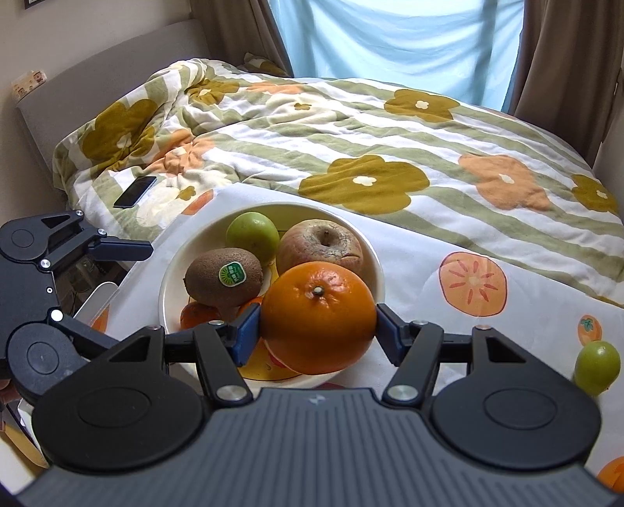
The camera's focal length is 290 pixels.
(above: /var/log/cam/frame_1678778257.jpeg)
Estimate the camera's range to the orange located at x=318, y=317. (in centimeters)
11.5 cm

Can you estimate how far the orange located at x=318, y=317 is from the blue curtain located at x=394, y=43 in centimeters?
149.7 cm

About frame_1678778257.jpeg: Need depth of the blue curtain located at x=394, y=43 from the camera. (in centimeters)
115.4 cm

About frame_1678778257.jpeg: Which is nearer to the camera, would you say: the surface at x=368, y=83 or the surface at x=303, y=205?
The surface at x=303, y=205

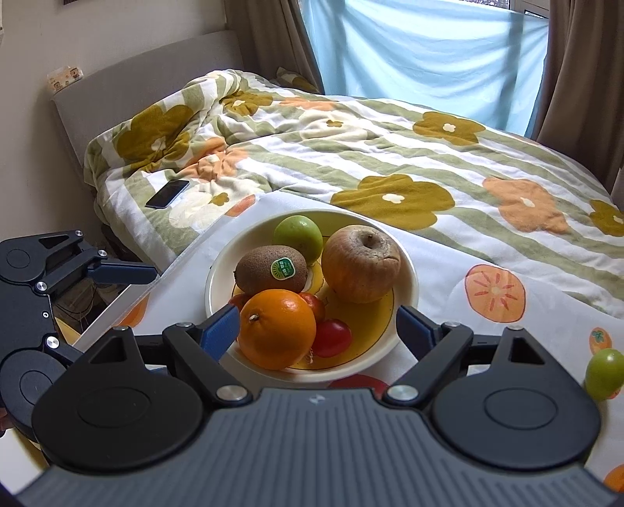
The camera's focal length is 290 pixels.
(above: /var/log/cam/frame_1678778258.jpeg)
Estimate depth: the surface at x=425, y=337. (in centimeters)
10.2 cm

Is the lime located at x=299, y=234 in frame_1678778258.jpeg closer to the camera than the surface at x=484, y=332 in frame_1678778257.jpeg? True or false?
False

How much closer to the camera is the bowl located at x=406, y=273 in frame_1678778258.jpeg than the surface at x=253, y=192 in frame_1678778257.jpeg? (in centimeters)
11.9 cm

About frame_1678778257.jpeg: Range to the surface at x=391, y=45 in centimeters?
116.9 cm

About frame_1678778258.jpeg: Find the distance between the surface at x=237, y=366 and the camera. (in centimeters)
22.8 cm

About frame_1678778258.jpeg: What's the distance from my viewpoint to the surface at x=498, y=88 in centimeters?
108.1 cm

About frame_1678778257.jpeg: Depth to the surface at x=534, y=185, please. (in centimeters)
64.8 cm

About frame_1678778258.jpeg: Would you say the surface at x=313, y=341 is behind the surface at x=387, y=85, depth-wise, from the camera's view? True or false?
False

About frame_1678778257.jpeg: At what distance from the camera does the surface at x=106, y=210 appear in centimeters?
64.0 cm

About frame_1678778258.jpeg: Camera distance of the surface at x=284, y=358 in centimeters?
19.5 cm

